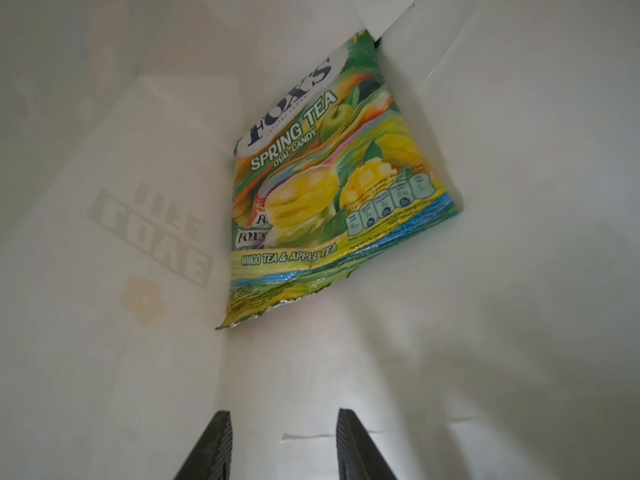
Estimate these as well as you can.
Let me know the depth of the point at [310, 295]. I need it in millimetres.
161 millimetres.
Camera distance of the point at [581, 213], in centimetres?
10.5 centimetres.
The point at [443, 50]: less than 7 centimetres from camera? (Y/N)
N.
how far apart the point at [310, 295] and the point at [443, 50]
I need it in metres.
0.138 metres.
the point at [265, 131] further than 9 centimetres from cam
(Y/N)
Y.
